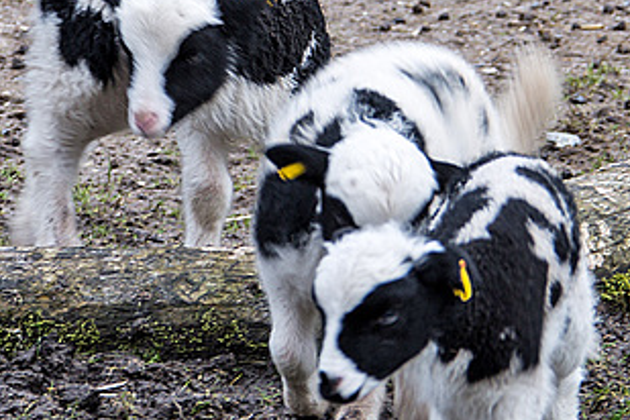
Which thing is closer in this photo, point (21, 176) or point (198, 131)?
point (198, 131)

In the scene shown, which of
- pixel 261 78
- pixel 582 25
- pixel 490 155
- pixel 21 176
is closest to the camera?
pixel 490 155

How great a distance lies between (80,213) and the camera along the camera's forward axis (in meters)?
14.5

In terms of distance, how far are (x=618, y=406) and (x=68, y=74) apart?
10.8 feet

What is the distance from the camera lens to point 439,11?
19383mm

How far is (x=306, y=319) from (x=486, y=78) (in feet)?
23.8

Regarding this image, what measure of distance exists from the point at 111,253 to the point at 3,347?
608mm

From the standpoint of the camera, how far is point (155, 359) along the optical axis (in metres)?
11.2

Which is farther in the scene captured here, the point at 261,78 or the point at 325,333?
the point at 261,78

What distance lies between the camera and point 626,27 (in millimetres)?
18913

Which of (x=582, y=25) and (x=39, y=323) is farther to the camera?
(x=582, y=25)

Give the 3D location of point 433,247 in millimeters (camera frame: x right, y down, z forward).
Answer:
(313, 100, 7940)

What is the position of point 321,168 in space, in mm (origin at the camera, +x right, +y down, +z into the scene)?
(19, -127, 9095)

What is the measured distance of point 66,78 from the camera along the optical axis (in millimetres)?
12994

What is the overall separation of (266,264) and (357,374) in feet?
7.34

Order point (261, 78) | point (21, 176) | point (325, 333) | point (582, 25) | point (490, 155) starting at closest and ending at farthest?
point (325, 333)
point (490, 155)
point (261, 78)
point (21, 176)
point (582, 25)

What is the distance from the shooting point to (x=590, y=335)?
958cm

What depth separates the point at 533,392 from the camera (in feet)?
28.2

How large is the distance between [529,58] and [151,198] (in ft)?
11.9

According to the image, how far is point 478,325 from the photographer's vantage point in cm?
834

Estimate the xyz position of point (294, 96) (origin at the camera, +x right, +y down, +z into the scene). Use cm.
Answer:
(-8, -45, 1178)

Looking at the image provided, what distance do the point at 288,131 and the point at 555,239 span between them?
1.74 metres

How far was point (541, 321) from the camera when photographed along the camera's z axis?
8648 millimetres
